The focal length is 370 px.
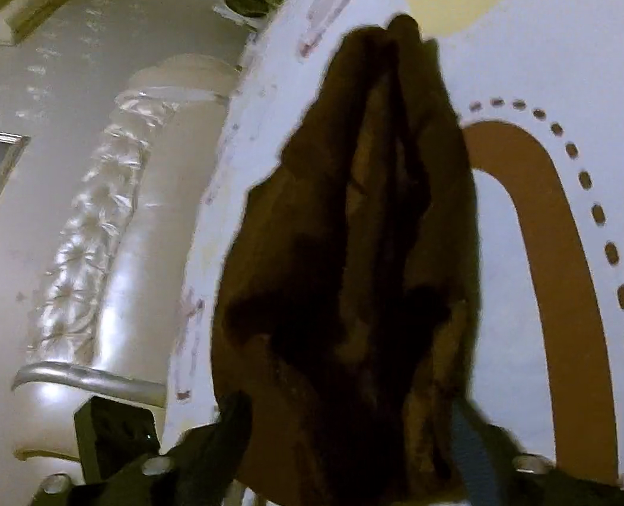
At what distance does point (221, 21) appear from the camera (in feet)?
6.59

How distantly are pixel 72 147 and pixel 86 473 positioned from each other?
66.66 inches

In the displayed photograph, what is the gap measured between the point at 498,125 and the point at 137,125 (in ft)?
5.17

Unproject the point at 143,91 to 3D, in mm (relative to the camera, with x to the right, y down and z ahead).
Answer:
(-775, -755, 1423)

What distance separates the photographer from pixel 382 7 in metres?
0.24

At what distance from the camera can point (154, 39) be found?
5.913 feet

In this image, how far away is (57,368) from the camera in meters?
0.87

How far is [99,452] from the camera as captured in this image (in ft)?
0.70

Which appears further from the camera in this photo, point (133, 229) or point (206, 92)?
point (206, 92)

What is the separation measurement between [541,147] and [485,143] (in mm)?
25

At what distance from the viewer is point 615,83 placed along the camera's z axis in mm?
67

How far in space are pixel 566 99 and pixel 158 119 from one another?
5.189 feet

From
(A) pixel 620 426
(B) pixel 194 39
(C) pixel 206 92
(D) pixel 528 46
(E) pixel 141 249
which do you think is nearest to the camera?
(A) pixel 620 426

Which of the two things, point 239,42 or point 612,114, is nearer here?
point 612,114

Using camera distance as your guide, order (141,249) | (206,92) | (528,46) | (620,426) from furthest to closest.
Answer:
(206,92)
(141,249)
(528,46)
(620,426)

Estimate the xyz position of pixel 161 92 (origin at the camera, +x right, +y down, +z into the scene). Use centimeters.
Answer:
(-68.3, -73.5, 142.9)

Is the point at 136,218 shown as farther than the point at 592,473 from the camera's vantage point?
Yes

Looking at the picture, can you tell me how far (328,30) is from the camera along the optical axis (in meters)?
0.38

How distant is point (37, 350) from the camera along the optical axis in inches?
35.52

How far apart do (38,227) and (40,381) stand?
2.361 feet

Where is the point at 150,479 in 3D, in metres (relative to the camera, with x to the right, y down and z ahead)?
(-0.040, 0.051, 0.067)

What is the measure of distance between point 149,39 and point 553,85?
2.39m

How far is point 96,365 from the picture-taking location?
0.92 meters
